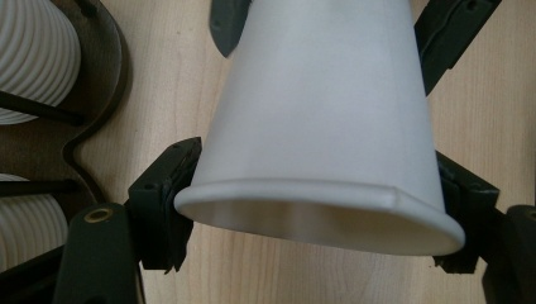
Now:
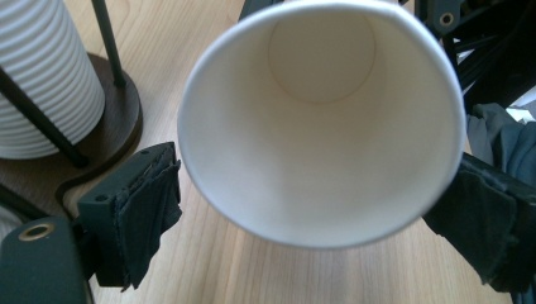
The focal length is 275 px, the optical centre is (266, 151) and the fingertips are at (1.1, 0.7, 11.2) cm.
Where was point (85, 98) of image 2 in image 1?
[51, 49]
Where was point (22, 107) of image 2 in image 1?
out of view
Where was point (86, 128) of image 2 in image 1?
[66, 84]
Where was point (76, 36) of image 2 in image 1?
out of view
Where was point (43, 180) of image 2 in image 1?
[47, 143]
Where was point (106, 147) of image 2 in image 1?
[98, 97]
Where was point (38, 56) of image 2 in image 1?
out of view
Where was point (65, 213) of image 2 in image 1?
[79, 173]
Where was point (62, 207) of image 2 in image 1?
[75, 168]
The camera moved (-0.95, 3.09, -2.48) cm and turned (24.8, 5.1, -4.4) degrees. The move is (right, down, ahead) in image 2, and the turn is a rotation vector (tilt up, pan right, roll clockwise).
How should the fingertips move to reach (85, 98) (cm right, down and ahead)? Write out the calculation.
Same point in image 1: (51, 49)
Lens distortion: small
With the camera's turn undone = (51, 49) rotated by (-24.8, -5.1, 4.4) degrees = (31, 153)
Shift in y = 153 - 98 = 55 px
Pixels from centre = 153 - 151 = 2 px
Depth = (focal length * move down - pixels from centre * move ahead) / shift = (275 * 3.09 - 2 * (-2.48)) / 55 = (849.75 - (-4.96)) / 55 = 854.71 / 55 = 15.5 cm
Right of the camera ≈ -10.4 cm
Down from the camera ≈ -3.0 cm
Offset = (right, down, depth) - fingertips = (-10.4, -3.0, 15.5) - (1.1, 0.7, 11.2) = (-11.5, -3.7, 4.3) cm
Is that point where the fingertips would close? no
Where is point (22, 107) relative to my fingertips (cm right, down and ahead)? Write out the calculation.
Same point in image 1: out of view, so can't triangulate
Estimated depth ≈ 11.1 cm
Right of the camera ≈ -10.0 cm
Down from the camera ≈ -1.8 cm
Offset = (right, down, depth) - fingertips = (-10.0, -1.8, 11.1) - (1.1, 0.7, 11.2) = (-11.1, -2.5, -0.1) cm
Is that point where the fingertips would close? no
